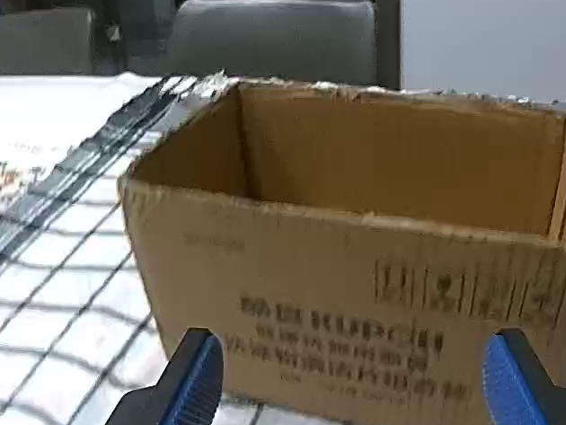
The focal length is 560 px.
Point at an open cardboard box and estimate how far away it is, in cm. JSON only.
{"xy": [364, 290], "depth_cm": 24.3}
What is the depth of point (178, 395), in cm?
9.3
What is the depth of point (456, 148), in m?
0.352
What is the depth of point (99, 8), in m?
1.798
